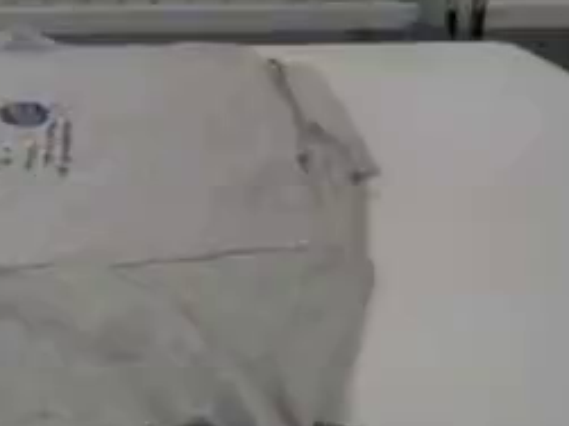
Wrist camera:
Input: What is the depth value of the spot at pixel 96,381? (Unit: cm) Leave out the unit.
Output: 24.4
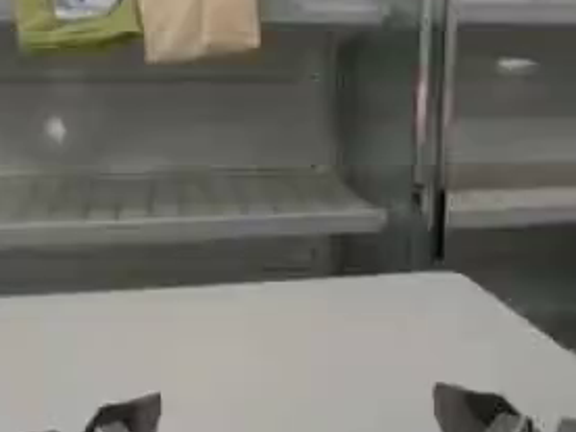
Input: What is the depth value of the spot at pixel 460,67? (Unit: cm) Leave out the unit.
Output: 158.5
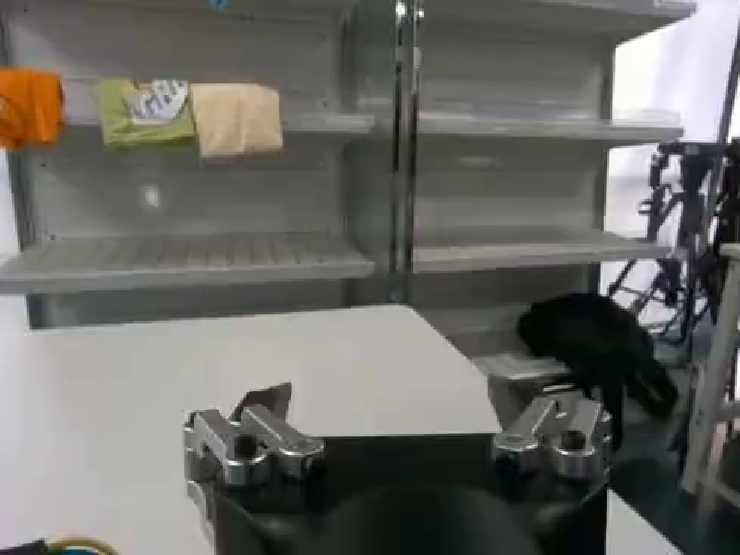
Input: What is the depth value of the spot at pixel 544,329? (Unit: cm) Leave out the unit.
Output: 154.5
